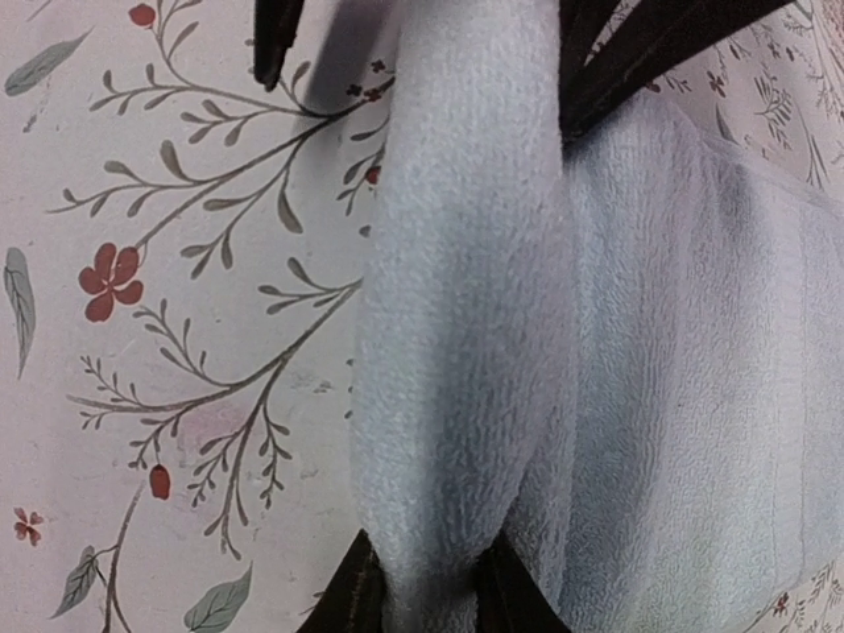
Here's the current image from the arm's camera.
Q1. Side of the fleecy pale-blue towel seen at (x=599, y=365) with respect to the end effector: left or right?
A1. Right.

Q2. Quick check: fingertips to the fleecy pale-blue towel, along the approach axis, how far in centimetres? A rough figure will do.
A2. 3 centimeters.

